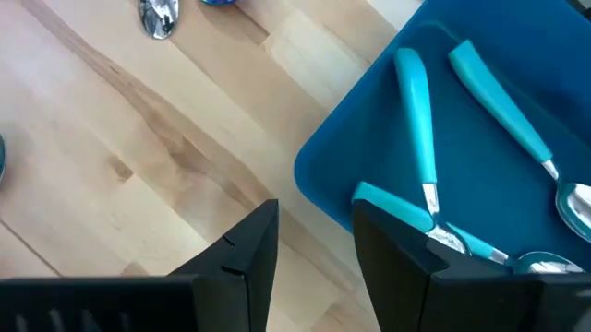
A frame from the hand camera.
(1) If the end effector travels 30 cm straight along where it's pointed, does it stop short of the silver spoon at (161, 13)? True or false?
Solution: false
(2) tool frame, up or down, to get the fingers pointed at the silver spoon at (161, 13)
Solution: up
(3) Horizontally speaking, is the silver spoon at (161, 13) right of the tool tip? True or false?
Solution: false
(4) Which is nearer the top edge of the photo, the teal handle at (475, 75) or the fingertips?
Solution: the teal handle at (475, 75)
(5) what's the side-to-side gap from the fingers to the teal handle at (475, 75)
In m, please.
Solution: right by 0.123 m
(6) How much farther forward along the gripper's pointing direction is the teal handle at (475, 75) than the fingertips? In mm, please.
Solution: about 136 mm
